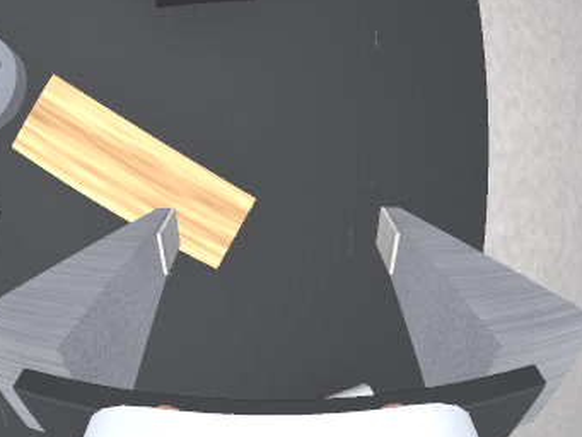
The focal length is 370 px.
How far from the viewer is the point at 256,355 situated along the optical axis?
0.201 m

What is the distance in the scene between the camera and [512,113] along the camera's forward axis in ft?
4.482

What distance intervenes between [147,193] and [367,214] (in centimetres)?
12.5

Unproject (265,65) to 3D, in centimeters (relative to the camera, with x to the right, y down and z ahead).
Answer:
(-1.4, -8.0, 18.1)

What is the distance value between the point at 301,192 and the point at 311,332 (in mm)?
83

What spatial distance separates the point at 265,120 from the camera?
0.186 meters

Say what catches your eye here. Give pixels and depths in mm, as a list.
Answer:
- block (130, 169): 148 mm

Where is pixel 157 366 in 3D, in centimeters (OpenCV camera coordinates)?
(-7.2, 8.2, 18.2)

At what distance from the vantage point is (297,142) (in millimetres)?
193

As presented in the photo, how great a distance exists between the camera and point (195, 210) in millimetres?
160

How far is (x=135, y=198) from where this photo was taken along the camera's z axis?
0.150m

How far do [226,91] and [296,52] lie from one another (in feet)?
0.150

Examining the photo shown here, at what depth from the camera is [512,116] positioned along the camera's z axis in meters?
1.368

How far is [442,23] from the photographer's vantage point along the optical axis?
0.719 feet
